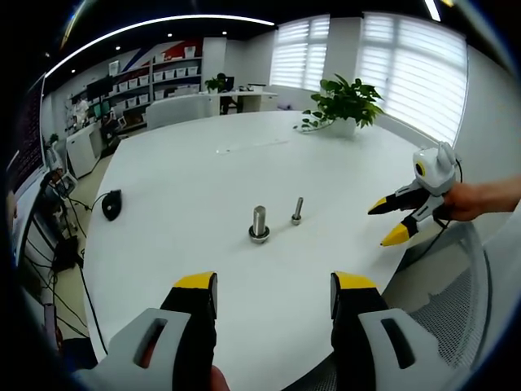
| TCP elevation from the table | 0.129 m |
